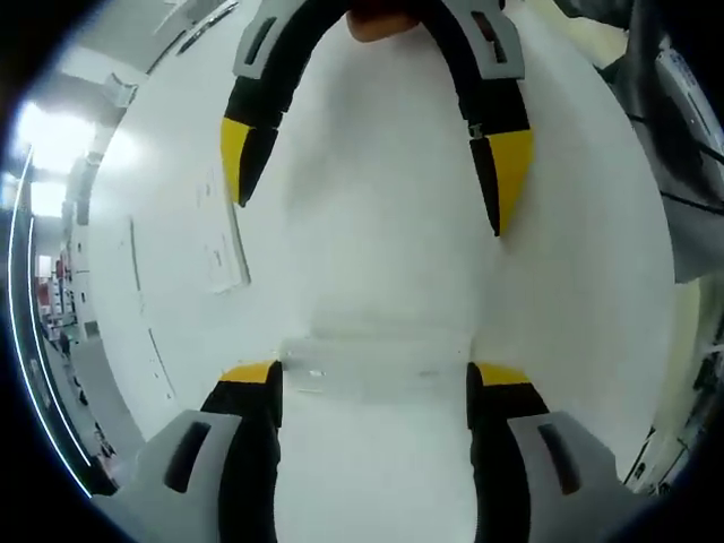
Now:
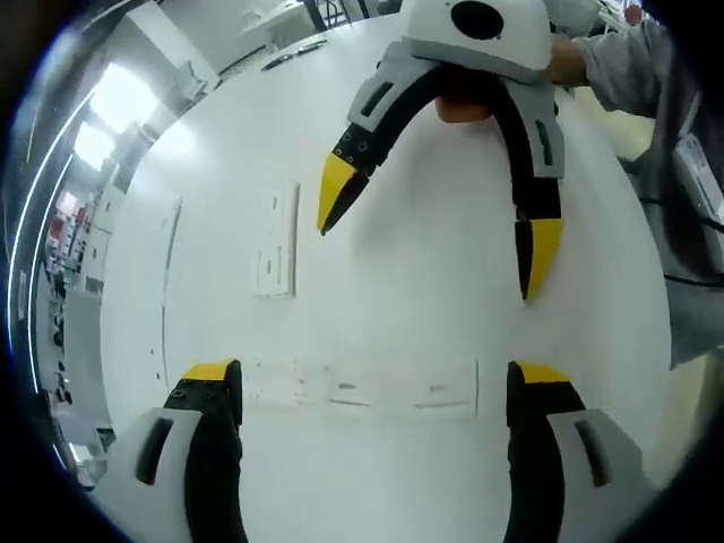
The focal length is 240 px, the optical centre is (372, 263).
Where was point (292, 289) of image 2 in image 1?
[246, 276]
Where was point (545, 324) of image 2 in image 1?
[528, 263]
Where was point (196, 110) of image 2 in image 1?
[128, 115]
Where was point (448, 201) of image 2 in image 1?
[386, 136]
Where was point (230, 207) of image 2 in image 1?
[172, 208]
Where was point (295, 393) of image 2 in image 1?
hidden
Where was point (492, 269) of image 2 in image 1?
[453, 207]
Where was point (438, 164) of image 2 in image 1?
[368, 95]
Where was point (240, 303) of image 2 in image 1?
[206, 303]
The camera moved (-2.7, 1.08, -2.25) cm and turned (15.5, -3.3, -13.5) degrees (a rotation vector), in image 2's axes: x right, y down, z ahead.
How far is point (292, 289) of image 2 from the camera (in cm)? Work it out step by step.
Same point in image 1: (246, 276)
Lens distortion: too large to triangulate
Depth by eye ~ 18.3 cm
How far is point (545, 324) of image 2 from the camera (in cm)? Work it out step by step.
Same point in image 1: (528, 263)
Lens distortion: too large to triangulate
Depth by eye ~ 12.8 cm
